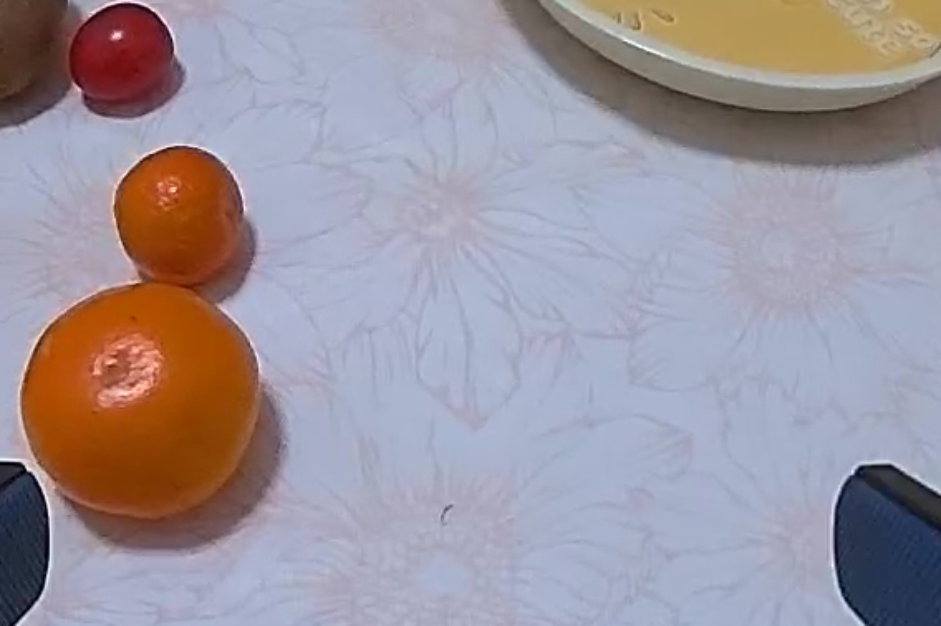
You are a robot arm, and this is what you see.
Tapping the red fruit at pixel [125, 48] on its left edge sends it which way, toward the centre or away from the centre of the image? toward the centre
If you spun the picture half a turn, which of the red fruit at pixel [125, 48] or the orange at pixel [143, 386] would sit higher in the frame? the orange
